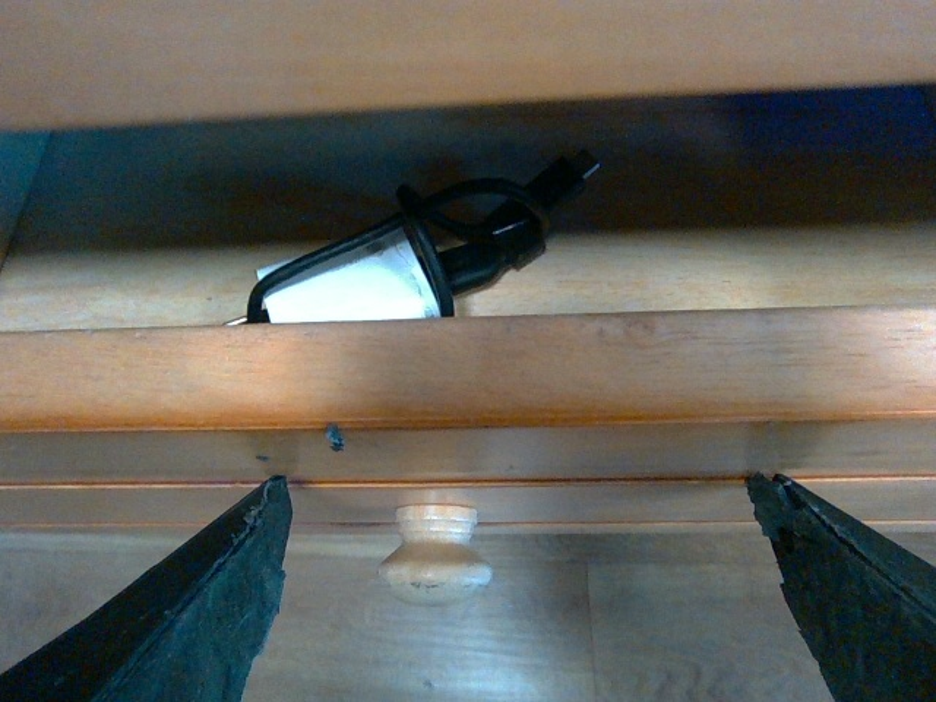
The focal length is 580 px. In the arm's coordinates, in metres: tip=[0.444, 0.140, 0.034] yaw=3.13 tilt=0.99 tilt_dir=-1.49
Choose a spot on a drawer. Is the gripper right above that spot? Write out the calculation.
Drawer: pixel (470, 364)
Spot straight below the gripper: (514, 488)
Error right in the image ≈ -0.004 m
Error up in the image ≈ 0.011 m
Image right, in the arm's axes = (cos(yaw), sin(yaw)) = (cos(3.13), sin(3.13)) = (-1.000, 0.012)
Image up, in the arm's axes = (-sin(yaw), cos(yaw)) = (-0.012, -1.000)
Move = error right × image right + error up × image up = -0.004 × (-1.000, 0.012) + 0.011 × (-0.012, -1.000) = (0.004, -0.011) m
New position = tip + move = (0.444, 0.140) + (0.004, -0.011) = (0.448, 0.129) m
Length of the move = √(0.004² + (-0.011)²) = 0.012 m
Lined up (within 0.02 m)? 0.012 < 0.02, so yes
